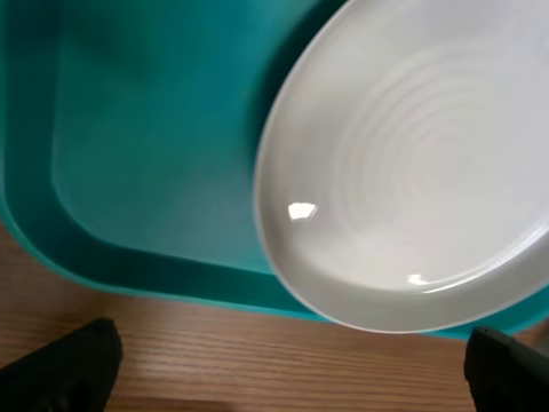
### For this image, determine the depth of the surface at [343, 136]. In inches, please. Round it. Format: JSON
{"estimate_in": 6}

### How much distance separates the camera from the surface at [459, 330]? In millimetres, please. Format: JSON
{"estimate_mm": 223}

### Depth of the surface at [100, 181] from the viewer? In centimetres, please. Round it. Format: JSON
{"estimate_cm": 16}

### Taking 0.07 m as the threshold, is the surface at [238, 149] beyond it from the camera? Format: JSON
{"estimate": true}

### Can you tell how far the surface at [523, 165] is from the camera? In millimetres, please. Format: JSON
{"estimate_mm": 175}

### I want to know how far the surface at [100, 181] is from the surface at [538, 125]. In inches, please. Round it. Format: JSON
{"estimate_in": 8}

